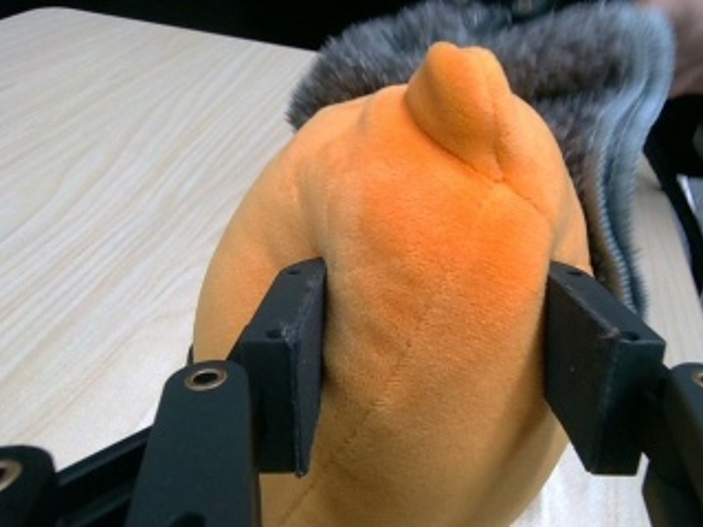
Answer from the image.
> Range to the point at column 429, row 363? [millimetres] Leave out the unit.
80
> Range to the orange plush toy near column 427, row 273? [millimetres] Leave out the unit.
82
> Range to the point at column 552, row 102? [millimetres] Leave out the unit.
141
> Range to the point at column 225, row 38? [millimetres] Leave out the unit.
475
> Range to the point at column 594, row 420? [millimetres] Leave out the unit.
67
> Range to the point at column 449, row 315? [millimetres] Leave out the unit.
80
